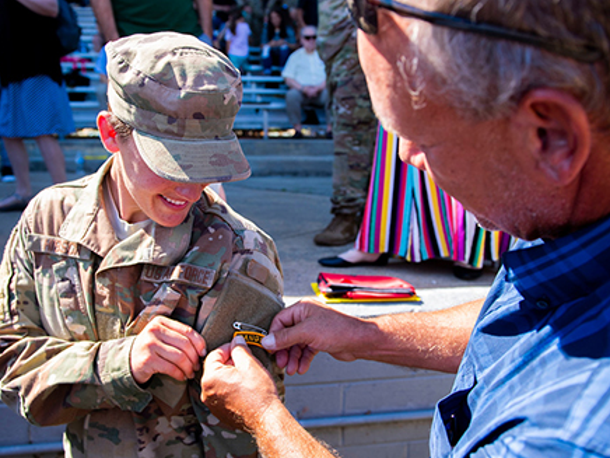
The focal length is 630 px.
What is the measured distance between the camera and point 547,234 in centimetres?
111

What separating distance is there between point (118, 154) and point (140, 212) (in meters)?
0.17

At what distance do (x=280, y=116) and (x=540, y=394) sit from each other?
11084 mm

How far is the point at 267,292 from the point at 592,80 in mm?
1036

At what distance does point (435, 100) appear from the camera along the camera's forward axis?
1.00m

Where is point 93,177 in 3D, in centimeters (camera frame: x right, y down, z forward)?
(-60, -15, 178)

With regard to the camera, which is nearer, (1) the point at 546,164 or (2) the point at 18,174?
(1) the point at 546,164

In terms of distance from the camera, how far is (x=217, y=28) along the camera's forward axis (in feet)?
45.9

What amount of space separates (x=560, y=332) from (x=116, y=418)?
1.20 meters

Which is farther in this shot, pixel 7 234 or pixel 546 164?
pixel 7 234

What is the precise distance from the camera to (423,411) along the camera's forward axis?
9.14 feet

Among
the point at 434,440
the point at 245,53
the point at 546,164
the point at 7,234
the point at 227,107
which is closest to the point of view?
the point at 546,164

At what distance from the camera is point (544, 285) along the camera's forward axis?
3.55 ft

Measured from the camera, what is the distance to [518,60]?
91cm

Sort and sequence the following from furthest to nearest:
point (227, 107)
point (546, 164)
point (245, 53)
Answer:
1. point (245, 53)
2. point (227, 107)
3. point (546, 164)

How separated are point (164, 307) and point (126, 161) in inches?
15.1

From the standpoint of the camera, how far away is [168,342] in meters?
1.50

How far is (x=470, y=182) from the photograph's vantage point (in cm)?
108

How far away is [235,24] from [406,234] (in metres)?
10.4

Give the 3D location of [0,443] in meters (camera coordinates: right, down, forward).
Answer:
(-1.20, 0.84, 2.45)

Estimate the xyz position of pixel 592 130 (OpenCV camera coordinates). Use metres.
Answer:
(0.42, -0.14, 0.93)

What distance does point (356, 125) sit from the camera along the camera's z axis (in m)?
3.97

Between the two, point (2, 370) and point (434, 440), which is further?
point (2, 370)
